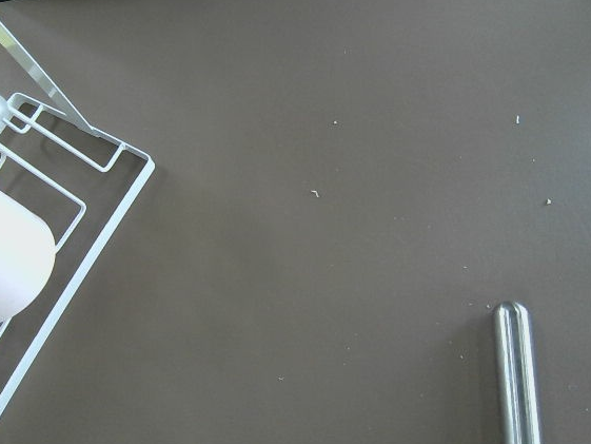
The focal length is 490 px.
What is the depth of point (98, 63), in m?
0.419
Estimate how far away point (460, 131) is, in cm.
39.2
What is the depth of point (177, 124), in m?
0.400
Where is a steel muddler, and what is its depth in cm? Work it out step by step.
Location: (517, 374)
Opposite edges: (498, 382), (535, 379)
Size in pixels = √((535 − 498)² + (382 − 379)²) = 37 px
Physical size ≈ 2.4 cm
Distance = focal length × physical size / size in pixels = 490 × 2.4 / 37 = 31.8 cm
